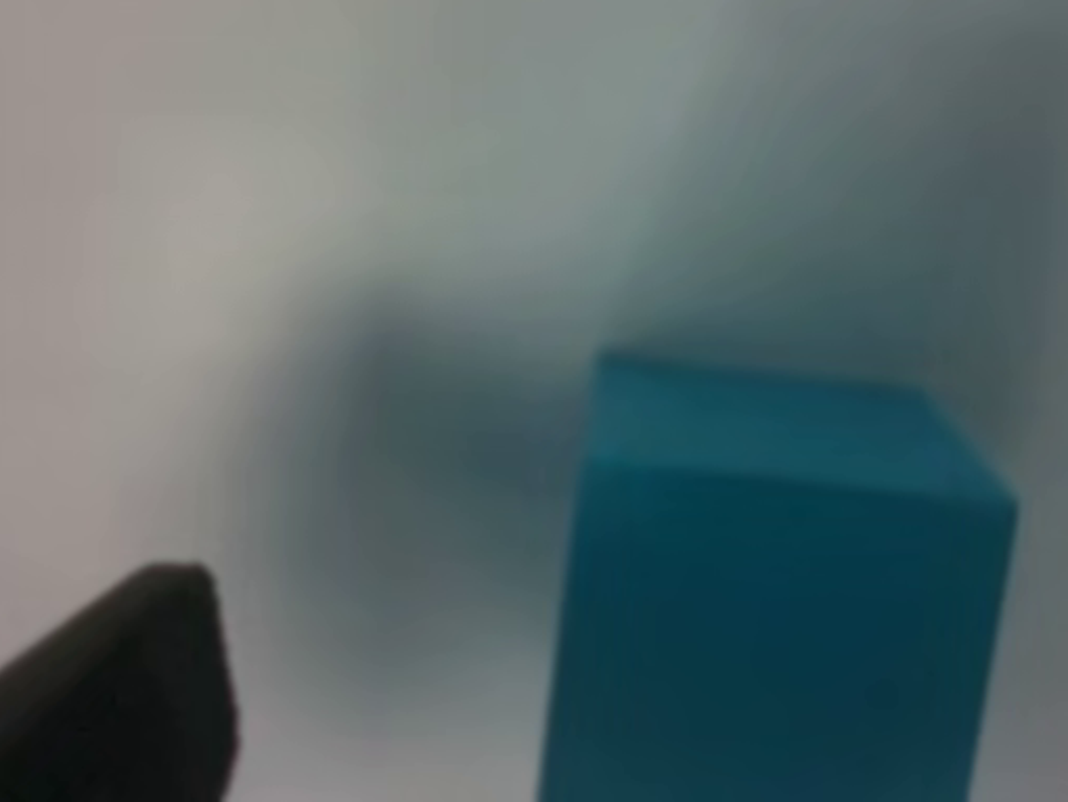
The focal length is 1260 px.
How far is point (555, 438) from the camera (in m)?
0.146
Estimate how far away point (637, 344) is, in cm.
14.4
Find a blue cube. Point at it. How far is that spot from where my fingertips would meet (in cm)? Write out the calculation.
Where the fingertips would meet: at (699, 631), depth: about 12.0 cm
Blue cube: at (771, 591), depth: about 10.6 cm
Ahead = object depth - fingertip depth = 10.6 - 12.0 = -1.4 cm
Right of the fingertips: about 0.5 cm
Down from the fingertips: about -0.7 cm
Distance = sqrt(ahead^2 + right^2 + down^2) = sqrt((-1.4)^2 + 0.5^2 + (-0.7)^2) = 1.6 cm
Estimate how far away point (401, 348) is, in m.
0.144
